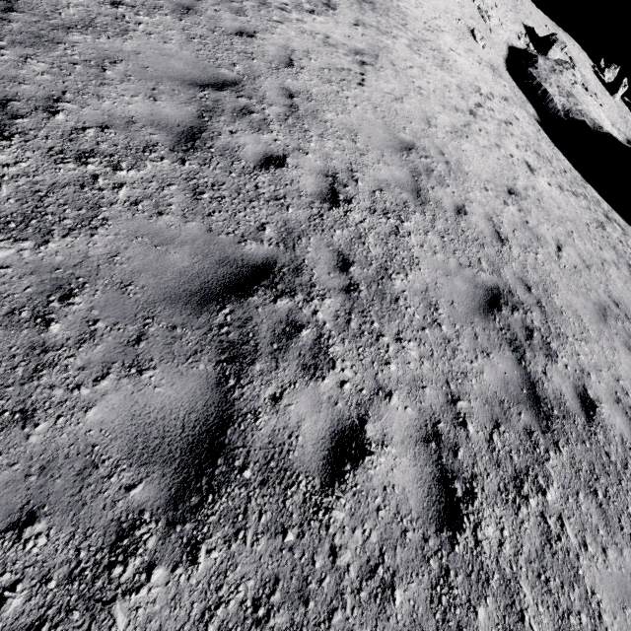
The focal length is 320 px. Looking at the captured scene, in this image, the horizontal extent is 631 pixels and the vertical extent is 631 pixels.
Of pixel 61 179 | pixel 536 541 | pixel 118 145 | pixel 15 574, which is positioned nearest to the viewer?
pixel 15 574

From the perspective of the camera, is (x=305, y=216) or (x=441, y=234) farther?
(x=441, y=234)

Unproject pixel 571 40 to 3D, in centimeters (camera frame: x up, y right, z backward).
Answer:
(4833, 4503, -5553)

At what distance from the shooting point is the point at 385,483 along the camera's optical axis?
2680 millimetres

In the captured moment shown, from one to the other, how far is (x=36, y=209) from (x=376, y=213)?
168 inches

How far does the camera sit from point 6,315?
2344 mm

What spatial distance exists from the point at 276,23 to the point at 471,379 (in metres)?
8.85

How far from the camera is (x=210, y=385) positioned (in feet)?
8.46

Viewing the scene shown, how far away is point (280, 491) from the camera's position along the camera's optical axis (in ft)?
7.68

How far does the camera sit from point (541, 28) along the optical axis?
41344 millimetres

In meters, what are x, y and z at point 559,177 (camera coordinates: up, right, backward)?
(7.01, 12.44, -16.08)

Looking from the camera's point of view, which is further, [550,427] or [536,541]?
[550,427]

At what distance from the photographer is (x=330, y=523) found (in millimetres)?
2350

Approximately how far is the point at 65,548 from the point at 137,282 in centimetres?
197

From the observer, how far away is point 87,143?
3.61m

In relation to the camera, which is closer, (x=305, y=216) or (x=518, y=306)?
(x=305, y=216)

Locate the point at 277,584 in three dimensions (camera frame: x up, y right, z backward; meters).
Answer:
(-1.73, -0.24, -2.03)

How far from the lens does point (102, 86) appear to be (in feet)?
13.8

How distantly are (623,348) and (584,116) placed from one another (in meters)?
31.2

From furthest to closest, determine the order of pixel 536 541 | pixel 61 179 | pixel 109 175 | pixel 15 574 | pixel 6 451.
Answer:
pixel 109 175, pixel 61 179, pixel 536 541, pixel 6 451, pixel 15 574

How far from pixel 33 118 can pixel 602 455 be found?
793cm

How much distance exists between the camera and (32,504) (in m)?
1.82

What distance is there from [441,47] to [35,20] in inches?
690
